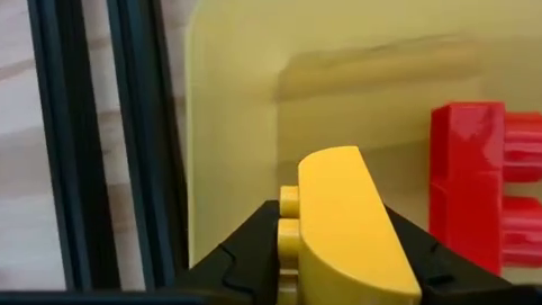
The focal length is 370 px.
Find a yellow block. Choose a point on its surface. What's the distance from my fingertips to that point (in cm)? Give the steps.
Where the fingertips would meet: pixel (314, 213), depth ≈ 11.0 cm
Yellow block: pixel (351, 239), depth ≈ 7.1 cm
Forward = object depth - fingertip depth = 7.1 - 11.0 = -3.9 cm
Right of the fingertips ≈ 0.4 cm
Down from the fingertips ≈ -0.2 cm
Straight-line distance = √(forward² + right² + down²) = √((-3.9)² + 0.4² + (-0.2)²) = 3.9 cm
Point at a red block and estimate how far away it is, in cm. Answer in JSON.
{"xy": [493, 182], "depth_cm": 12.5}
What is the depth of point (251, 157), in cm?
18.7
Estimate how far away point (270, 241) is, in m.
0.078
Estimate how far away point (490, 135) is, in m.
0.125
